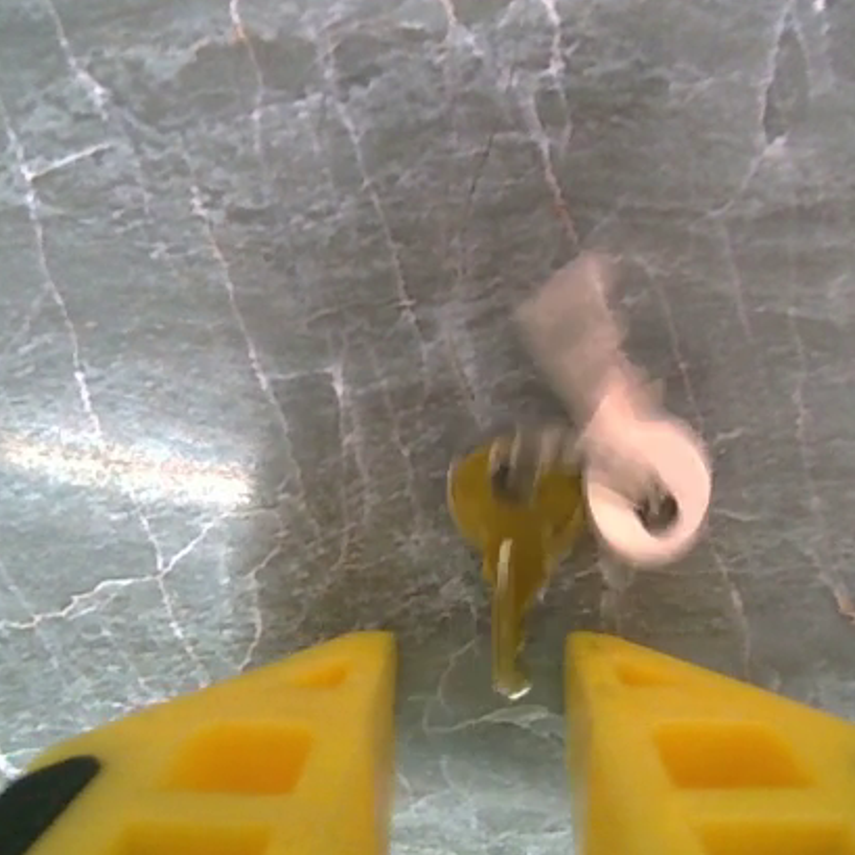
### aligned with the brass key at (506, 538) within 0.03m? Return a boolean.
true

